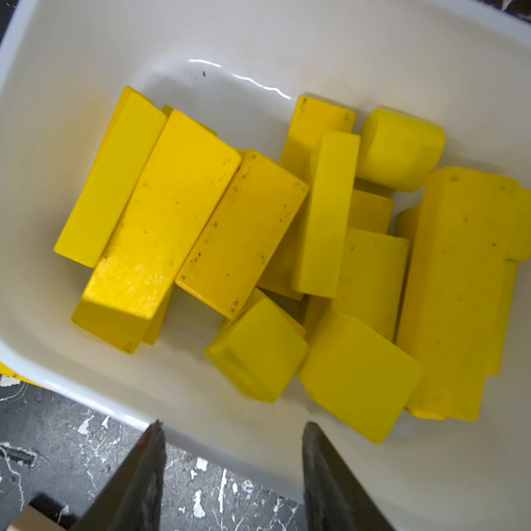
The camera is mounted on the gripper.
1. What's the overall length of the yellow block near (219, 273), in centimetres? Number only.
5.8
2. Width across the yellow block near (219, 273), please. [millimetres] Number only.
28
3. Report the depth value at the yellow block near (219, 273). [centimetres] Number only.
11.8
